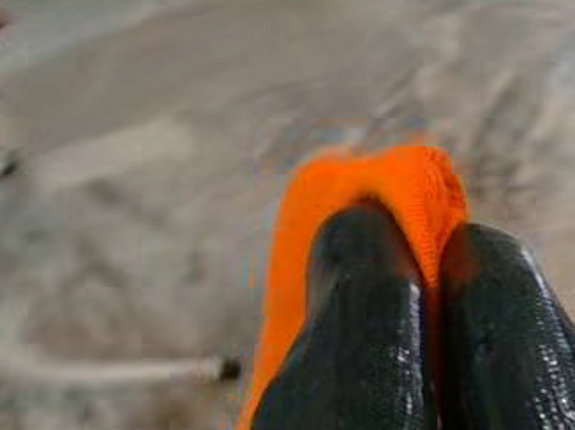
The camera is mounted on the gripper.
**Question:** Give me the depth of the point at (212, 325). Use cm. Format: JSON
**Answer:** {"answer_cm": 99.3}

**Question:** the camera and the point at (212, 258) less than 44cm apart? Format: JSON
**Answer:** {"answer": false}

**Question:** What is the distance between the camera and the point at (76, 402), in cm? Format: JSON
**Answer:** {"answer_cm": 92.8}

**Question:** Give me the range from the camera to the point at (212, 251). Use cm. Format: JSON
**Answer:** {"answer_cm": 108.9}

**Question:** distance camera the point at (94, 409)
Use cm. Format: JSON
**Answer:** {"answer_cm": 92.0}

